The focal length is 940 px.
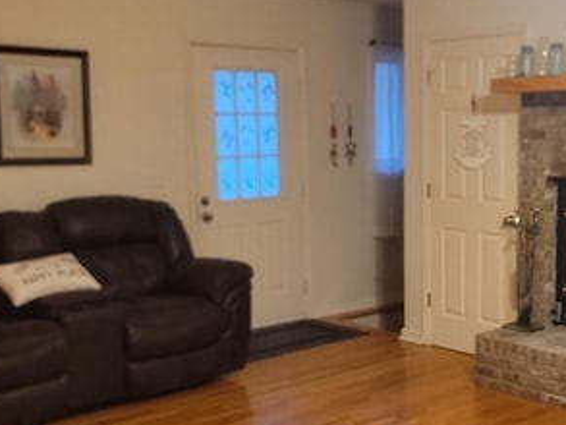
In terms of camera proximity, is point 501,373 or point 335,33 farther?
point 335,33

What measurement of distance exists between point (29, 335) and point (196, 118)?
2.23 meters

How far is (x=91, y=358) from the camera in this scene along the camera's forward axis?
190 inches

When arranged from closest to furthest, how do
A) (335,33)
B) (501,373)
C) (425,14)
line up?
(501,373) → (425,14) → (335,33)

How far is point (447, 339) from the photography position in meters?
5.95

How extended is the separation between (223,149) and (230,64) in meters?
0.57

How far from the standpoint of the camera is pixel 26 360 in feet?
15.0

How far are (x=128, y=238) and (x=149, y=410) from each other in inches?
47.5

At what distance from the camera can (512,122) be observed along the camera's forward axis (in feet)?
17.8

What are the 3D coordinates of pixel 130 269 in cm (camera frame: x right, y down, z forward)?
(-87, 34, 562)

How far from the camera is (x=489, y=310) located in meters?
5.65

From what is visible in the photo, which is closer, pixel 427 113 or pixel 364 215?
pixel 427 113

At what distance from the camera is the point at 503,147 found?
547 cm

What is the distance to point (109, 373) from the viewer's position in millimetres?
4889

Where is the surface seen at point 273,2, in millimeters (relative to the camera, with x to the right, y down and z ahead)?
(-55, -1444, 6675)

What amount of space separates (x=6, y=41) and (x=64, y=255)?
1.27 meters

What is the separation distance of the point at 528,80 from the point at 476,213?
1.02m

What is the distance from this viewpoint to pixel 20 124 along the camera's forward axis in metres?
5.65

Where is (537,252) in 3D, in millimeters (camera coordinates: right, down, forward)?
(1441, 221, 5210)

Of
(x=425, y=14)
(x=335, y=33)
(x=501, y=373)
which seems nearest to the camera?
(x=501, y=373)

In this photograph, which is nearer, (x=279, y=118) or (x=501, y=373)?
(x=501, y=373)

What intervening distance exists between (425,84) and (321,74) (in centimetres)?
125

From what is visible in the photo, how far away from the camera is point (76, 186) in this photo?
5.90 metres
